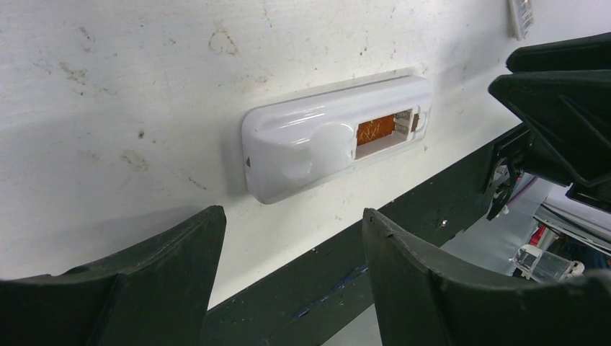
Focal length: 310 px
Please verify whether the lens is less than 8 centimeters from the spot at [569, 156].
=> nope
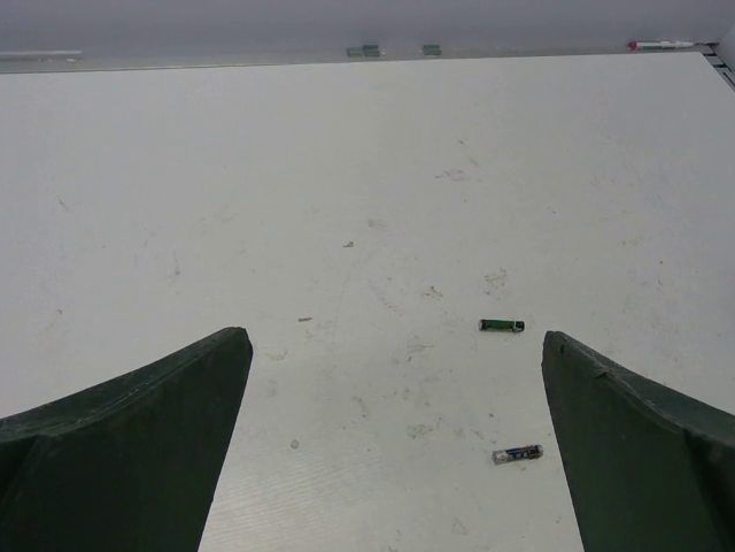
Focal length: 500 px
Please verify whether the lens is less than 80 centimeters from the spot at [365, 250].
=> yep
